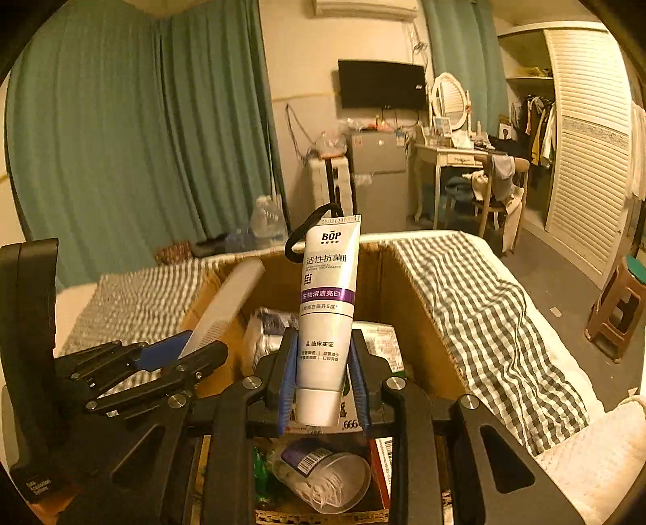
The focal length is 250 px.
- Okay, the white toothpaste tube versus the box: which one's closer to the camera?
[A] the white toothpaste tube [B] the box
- A
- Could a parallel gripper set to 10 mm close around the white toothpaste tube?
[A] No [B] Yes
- A
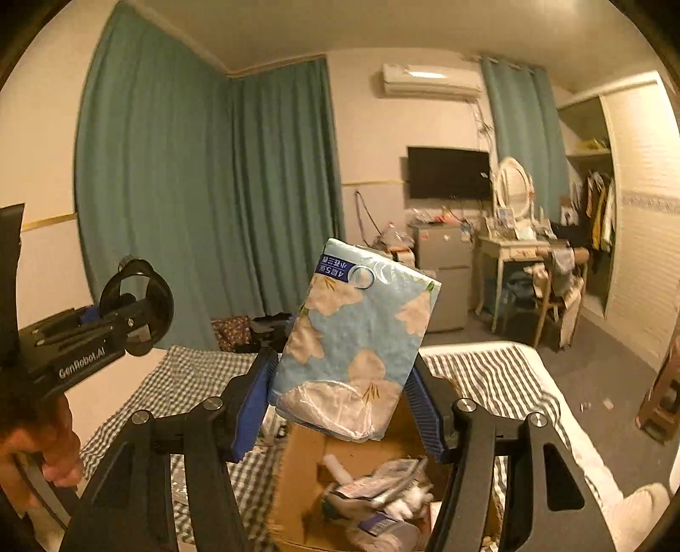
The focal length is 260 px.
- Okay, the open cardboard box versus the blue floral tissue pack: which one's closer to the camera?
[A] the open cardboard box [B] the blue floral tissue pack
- B
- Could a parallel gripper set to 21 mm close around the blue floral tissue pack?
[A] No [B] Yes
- A
